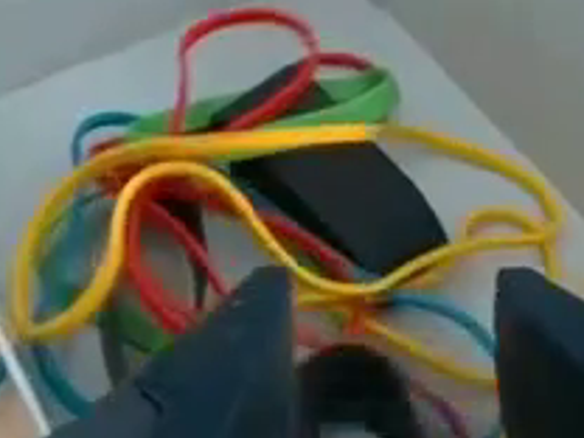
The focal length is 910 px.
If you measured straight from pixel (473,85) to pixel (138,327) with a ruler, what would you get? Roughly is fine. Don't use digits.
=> Ten centimetres.
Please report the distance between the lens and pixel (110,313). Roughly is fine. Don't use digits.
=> Eighteen centimetres.
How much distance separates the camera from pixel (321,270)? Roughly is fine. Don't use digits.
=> Eighteen centimetres.
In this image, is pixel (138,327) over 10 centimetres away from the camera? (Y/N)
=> Y.
